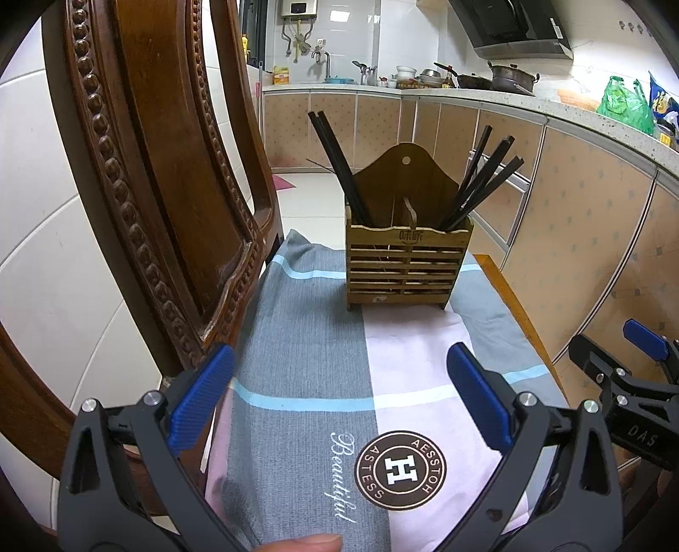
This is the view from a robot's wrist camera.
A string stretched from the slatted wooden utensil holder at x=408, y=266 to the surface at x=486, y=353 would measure 5.8 inches.
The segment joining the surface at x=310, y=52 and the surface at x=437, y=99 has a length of 60.7 inches.
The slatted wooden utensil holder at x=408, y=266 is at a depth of 11.7 inches.
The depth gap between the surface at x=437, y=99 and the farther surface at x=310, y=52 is 26.1 inches.
